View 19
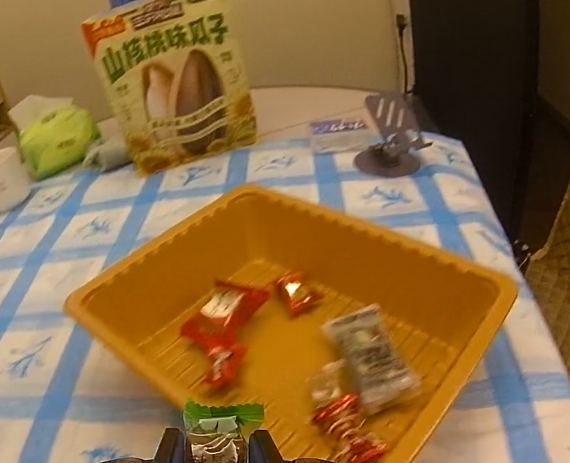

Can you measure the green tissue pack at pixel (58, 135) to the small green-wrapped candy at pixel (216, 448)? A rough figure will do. 75 centimetres.
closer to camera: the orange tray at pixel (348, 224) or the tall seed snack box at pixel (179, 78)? The orange tray.
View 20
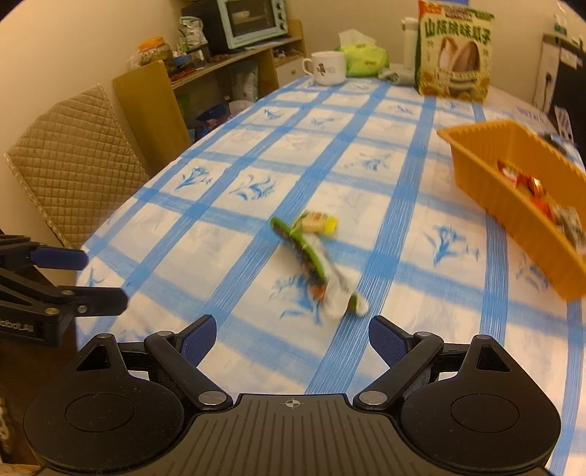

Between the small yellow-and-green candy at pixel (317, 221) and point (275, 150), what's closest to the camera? The small yellow-and-green candy at pixel (317, 221).
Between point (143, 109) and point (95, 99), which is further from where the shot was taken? Point (143, 109).
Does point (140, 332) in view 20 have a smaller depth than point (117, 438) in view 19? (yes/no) Yes.
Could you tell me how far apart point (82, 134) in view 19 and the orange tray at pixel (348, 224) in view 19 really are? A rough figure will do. 56 centimetres.
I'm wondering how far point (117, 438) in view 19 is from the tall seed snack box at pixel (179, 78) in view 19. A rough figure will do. 48 centimetres.
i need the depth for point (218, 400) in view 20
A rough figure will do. 6 centimetres.
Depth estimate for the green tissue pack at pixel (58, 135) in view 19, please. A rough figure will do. 74 centimetres.
